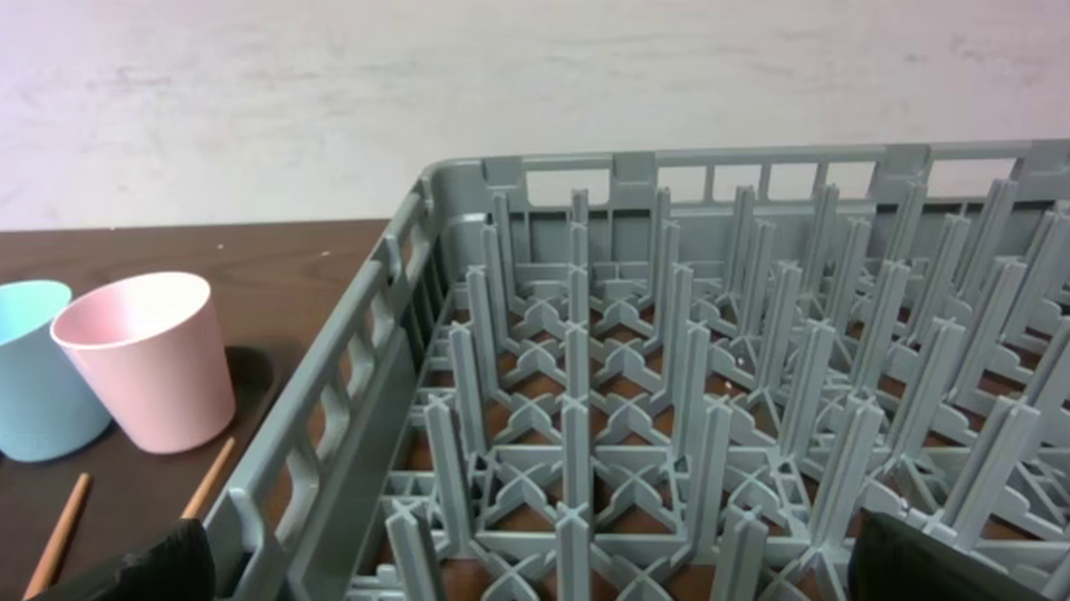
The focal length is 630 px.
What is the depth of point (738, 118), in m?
0.551
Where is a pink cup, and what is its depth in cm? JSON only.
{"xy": [127, 356], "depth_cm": 30.2}
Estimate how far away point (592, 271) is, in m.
0.468
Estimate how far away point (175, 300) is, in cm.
35.4
